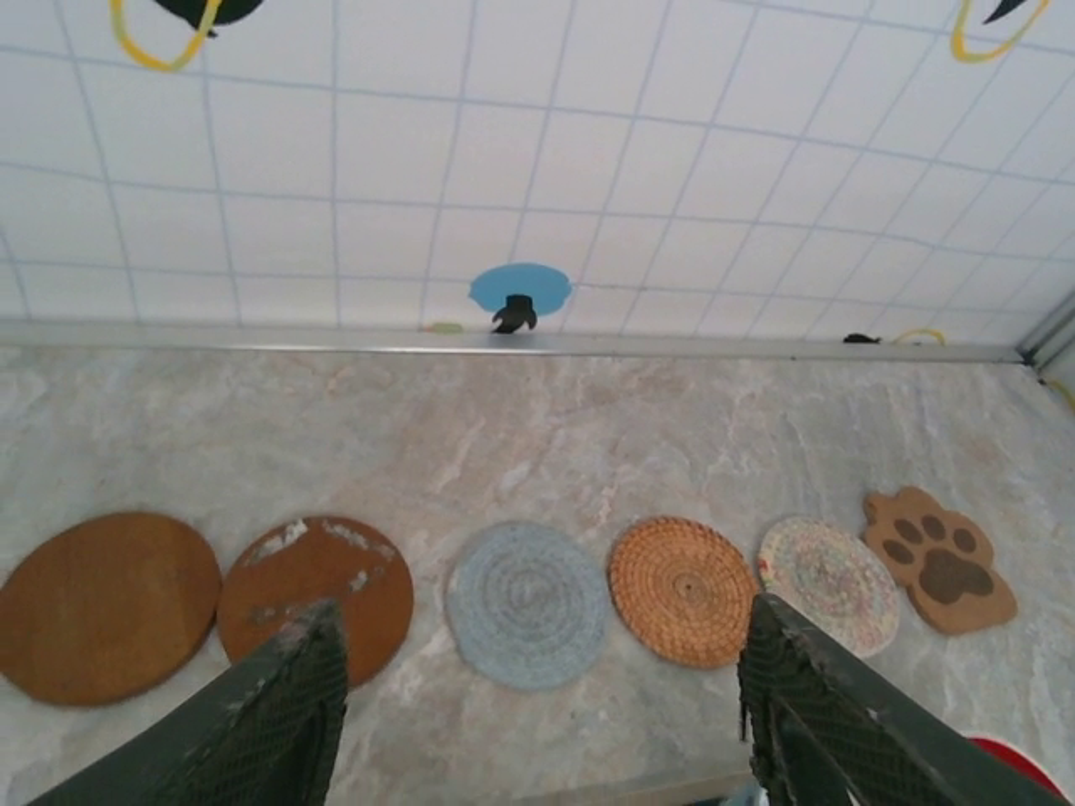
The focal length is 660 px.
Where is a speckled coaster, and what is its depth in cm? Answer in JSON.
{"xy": [528, 595], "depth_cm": 41.5}
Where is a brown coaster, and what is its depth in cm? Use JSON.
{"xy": [110, 605], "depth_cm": 35.3}
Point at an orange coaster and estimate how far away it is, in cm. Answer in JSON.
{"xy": [684, 588], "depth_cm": 44.3}
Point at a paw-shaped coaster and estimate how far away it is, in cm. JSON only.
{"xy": [934, 549], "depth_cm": 50.8}
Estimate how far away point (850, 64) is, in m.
0.471
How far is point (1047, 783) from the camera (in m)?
0.327
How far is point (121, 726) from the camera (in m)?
0.328
